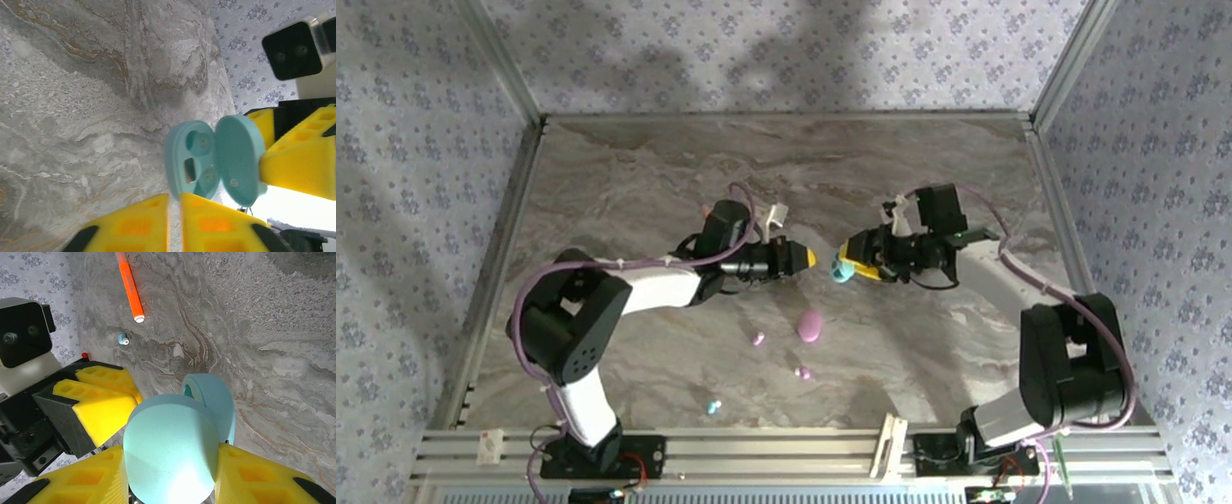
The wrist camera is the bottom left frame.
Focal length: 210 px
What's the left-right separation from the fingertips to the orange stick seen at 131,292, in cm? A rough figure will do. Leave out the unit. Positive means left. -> 6
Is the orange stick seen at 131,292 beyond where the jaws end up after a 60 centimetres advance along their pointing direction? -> no
